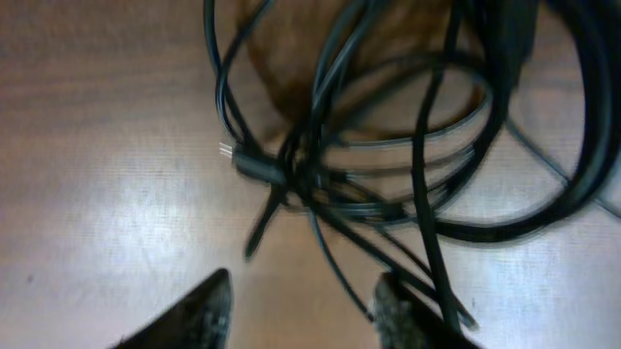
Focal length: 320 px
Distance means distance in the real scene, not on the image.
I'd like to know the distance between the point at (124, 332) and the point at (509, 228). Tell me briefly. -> 28.0cm
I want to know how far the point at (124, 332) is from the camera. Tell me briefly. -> Somewhere near 24.5cm.
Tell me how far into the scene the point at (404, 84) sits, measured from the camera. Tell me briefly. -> I'd estimate 13.5cm.
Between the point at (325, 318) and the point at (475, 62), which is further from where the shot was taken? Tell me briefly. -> Farther: the point at (325, 318)
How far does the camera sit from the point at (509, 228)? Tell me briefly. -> About 16.3cm from the camera.
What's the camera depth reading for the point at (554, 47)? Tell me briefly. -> Its depth is about 12.2cm.
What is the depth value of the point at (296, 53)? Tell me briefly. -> It's about 13.3cm away.
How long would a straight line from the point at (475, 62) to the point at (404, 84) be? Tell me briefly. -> Looks like 2.9cm.
